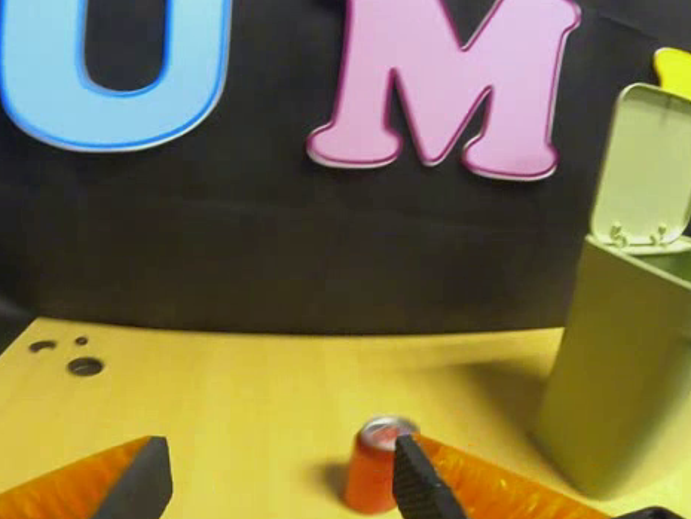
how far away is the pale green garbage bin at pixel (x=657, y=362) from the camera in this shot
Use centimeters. 34.6 centimeters
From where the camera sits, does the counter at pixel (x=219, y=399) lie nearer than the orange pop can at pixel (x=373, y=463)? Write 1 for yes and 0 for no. 0
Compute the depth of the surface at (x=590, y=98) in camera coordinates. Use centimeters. 58.7 centimeters
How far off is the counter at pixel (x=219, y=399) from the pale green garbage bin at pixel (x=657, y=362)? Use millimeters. 495 millimeters
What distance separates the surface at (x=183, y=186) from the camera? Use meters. 0.574 meters
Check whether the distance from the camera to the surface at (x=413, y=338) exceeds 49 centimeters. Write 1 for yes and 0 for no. 1
